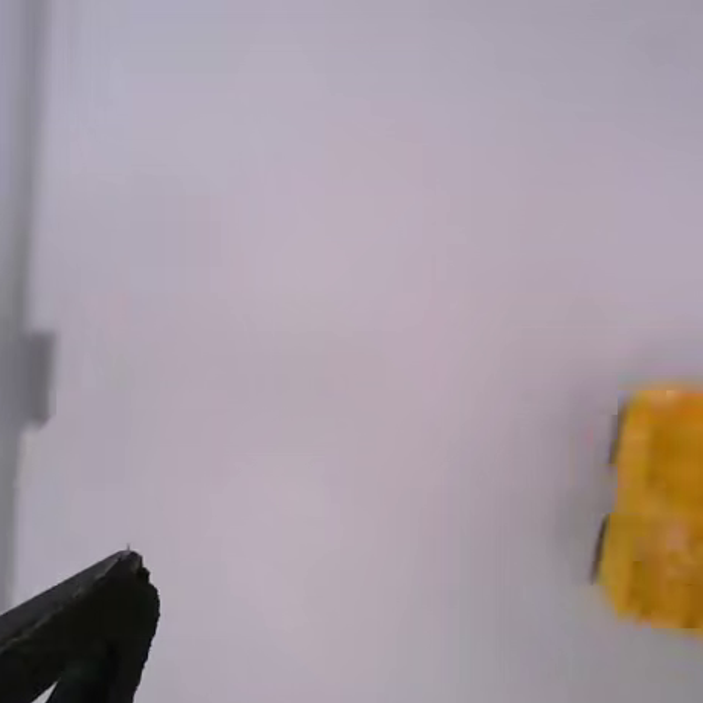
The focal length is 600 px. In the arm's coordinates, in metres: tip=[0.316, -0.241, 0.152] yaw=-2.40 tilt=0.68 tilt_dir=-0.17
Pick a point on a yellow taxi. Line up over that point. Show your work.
Yellow taxi: pixel (691, 503)
Going straight down, the gripper lands at: (616, 481)
Error right in the picture ~ 0.027 m
Error up in the picture ~ -0.008 m
Picture right, in the arm's axes = (cos(yaw), sin(yaw)) = (cos(-2.40), sin(-2.40)) = (-0.737, -0.675)
Picture up, in the arm's axes = (-sin(yaw), cos(yaw)) = (0.675, -0.737)
Move = error right * picture right + error up * picture up = 0.027 * (-0.737, -0.675) + (-0.008) * (0.675, -0.737) = (-0.025, -0.012) m
Goal = tip + move = (0.316, -0.241) + (-0.025, -0.012) = (0.291, -0.253) m
Length of the move = sqrt((-0.025)**2 + (-0.012)**2) = 0.028 m
Lined up to begin with (within 0.02 m)? 0.028 >= 0.02, so no
